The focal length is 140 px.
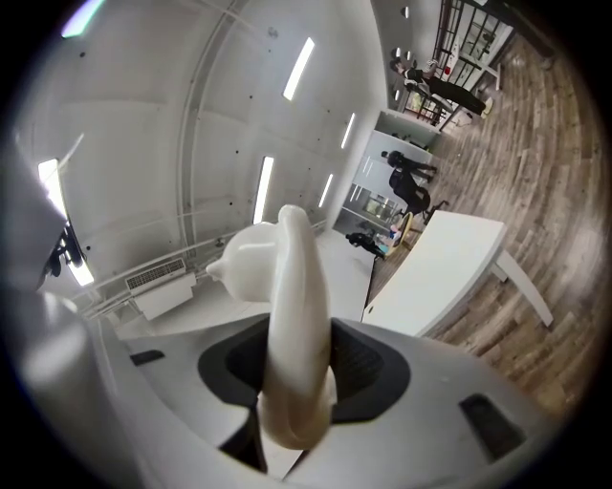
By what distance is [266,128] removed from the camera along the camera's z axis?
259.9cm

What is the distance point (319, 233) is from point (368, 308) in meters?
5.361

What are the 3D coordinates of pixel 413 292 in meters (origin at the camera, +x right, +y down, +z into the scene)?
(0.516, 0.237, 0.573)

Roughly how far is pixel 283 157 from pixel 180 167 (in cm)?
272.2

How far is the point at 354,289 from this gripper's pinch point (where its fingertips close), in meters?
4.235

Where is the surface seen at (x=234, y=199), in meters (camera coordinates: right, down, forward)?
(-1.561, -0.979, 2.941)

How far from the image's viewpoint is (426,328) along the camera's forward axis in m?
0.363

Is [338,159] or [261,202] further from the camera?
[338,159]

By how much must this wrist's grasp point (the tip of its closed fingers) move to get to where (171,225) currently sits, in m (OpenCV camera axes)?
(-2.110, -0.328, 1.689)

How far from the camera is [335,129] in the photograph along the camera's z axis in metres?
4.709

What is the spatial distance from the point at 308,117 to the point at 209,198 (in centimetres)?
351.5

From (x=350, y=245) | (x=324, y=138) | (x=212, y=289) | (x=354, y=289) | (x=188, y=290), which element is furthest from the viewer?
(x=350, y=245)

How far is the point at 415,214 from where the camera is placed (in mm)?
2069

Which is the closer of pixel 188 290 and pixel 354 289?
pixel 188 290

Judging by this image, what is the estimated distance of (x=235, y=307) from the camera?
245.4cm

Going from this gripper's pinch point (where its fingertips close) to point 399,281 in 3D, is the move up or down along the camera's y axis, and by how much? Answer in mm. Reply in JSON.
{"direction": "down", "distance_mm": 188}

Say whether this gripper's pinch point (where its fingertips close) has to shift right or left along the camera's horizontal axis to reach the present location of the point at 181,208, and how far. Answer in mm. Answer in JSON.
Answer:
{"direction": "left", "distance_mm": 1870}

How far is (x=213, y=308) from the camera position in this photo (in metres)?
2.257

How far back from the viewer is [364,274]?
15.337 ft

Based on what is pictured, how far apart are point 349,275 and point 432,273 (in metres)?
4.108

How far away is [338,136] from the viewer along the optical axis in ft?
16.629

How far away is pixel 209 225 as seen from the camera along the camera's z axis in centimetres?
268.2

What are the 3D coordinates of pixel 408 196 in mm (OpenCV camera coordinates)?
(1599, -726, 1889)

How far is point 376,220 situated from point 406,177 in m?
3.842

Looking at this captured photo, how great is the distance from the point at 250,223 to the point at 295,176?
2145 mm

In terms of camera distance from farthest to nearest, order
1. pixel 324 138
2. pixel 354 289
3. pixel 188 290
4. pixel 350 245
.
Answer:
pixel 350 245, pixel 324 138, pixel 354 289, pixel 188 290

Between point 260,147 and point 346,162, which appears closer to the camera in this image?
point 260,147
